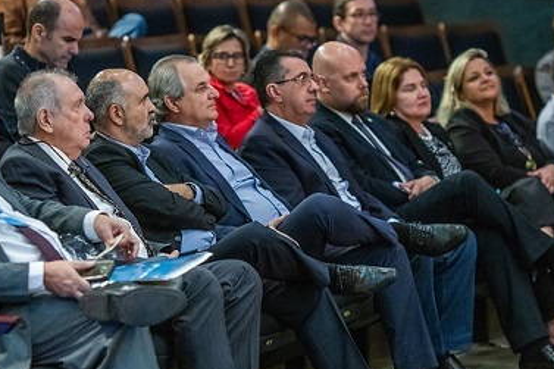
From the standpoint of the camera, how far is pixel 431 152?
8.80m

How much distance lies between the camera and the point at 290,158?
768 cm

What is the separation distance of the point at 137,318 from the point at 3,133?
2.10 m

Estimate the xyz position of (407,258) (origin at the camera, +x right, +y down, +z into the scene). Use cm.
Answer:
(36, 20, 721)

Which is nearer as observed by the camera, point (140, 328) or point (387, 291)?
point (140, 328)

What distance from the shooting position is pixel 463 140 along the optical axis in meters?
9.06

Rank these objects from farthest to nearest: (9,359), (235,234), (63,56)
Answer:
(63,56), (235,234), (9,359)

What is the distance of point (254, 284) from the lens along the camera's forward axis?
6129 millimetres

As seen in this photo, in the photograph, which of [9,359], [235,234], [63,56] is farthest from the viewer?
[63,56]

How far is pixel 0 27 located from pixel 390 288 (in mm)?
2233

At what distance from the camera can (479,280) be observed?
8.30m

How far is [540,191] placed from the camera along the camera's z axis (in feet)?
28.3

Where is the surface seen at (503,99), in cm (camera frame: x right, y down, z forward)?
(82, -31, 958)

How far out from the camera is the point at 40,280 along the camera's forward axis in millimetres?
5310

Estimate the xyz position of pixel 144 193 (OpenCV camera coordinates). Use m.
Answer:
(-0.33, 0.02, 6.67)

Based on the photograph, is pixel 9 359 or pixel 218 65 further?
pixel 218 65

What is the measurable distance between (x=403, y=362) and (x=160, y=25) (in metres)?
4.22

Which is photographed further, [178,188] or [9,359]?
[178,188]

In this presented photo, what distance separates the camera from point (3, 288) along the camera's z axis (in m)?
5.24

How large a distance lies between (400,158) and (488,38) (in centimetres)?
320

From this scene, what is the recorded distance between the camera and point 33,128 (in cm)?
628

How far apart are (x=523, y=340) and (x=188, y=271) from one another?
227 cm

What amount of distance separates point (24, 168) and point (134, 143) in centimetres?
79
